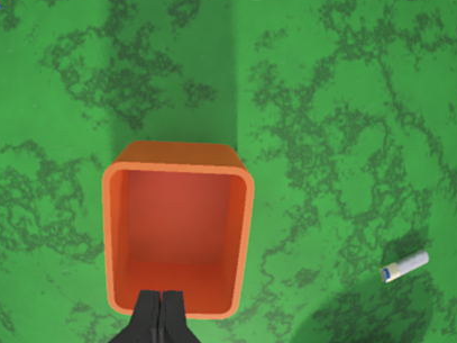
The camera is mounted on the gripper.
(1) Quick one: how much further out is the battery at (403, 266) than the surface at (136, 180)? Measure in centimetres.
Solution: 4.1
(2) From where this photo was taken, how far away is the bin at (176, 225)? Measure in centimetres.
Solution: 25.5
(3) I want to know how far the battery at (403, 266) is from the bin at (176, 225). Measure in centimetres.
Solution: 21.3
(4) I'm wondering how far the surface at (184, 276) is from the surface at (165, 245). Measure in centimetres.
Solution: 2.9
(5) What is the depth value of the surface at (165, 245)? Measure in centimetres.
Solution: 25.9
(6) Depth comparison between the surface at (384, 264) and the surface at (111, 45): which is farther?
Solution: surface at (384, 264)
(7) depth from camera for the surface at (405, 41)
Measure in centimetres.
Solution: 24.2
(8) How much is the distance from the surface at (384, 264) to the surface at (111, 45)? Measure in centimetres.
Solution: 30.2
